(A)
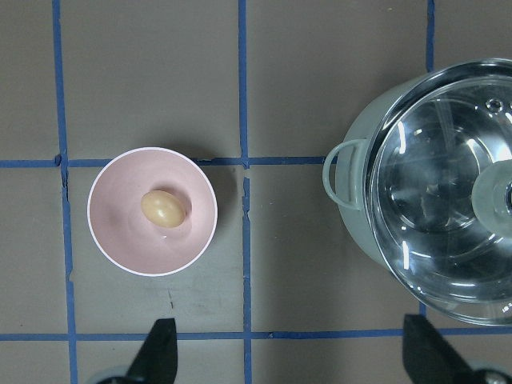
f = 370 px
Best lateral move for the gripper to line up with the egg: left.
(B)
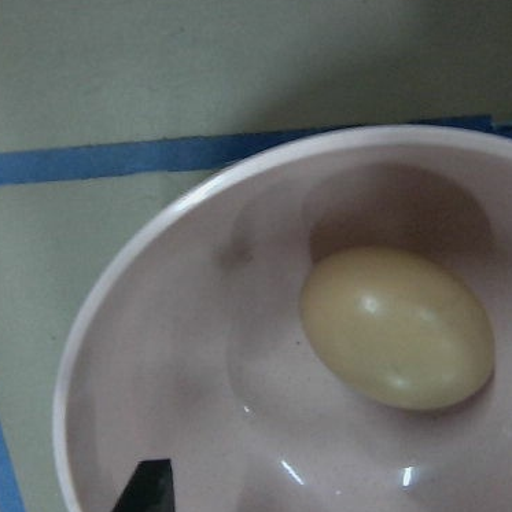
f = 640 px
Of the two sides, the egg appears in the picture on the right.
